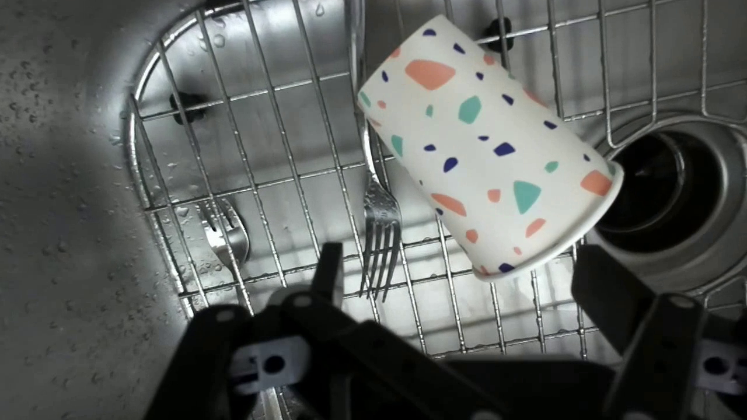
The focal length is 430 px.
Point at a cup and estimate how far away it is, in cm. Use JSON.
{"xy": [490, 152], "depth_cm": 18.0}
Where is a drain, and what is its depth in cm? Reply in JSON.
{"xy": [648, 181], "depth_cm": 33.7}
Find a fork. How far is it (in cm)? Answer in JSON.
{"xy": [382, 215], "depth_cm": 26.9}
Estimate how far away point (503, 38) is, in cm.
23.6
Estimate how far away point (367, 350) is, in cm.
8.8
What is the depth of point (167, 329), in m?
0.289
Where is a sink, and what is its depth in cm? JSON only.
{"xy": [65, 174], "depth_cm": 23.2}
